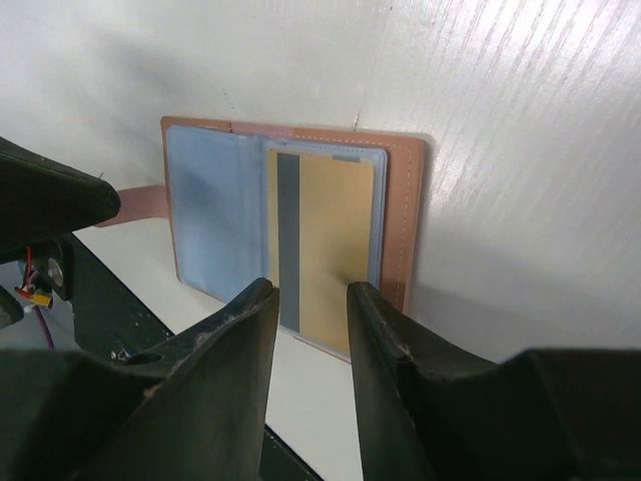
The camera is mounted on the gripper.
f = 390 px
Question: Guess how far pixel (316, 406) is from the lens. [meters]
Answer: It's roughly 0.210m from the lens.

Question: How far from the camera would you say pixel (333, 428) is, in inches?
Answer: Maybe 8.2in.

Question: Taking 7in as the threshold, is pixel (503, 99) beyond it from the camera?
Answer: No

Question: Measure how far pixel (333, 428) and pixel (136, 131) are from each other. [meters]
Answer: Best guess: 0.212m.

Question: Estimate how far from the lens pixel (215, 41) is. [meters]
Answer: That's 0.187m.

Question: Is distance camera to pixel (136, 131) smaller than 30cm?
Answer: Yes

